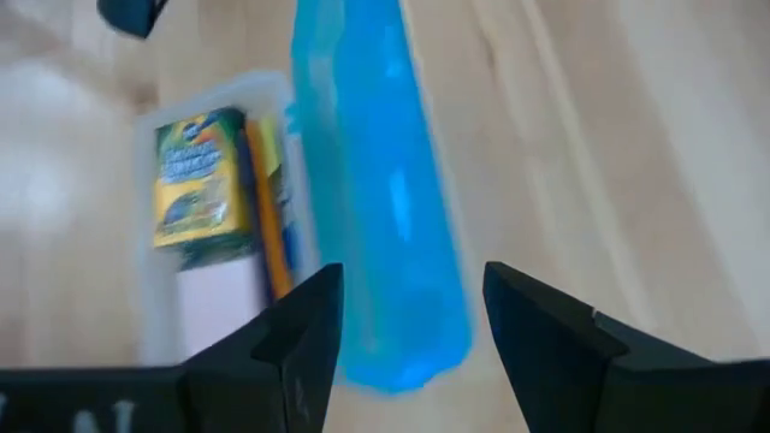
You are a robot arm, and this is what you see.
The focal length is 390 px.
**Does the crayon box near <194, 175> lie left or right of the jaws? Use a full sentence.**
Relative to my fingers, the crayon box near <194, 175> is on my left.

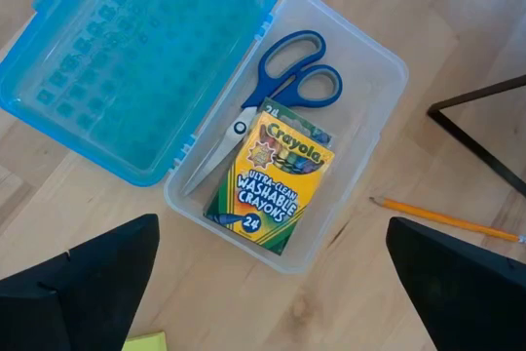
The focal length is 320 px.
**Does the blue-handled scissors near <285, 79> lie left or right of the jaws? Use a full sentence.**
Relative to my fingers, the blue-handled scissors near <285, 79> is on my right.

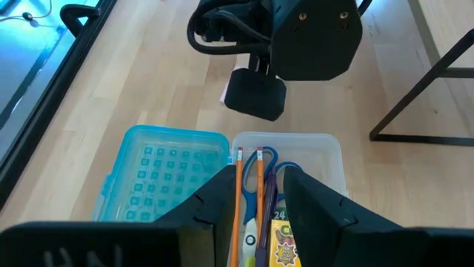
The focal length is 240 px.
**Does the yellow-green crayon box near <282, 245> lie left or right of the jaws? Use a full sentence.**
Relative to my fingers, the yellow-green crayon box near <282, 245> is on my right.

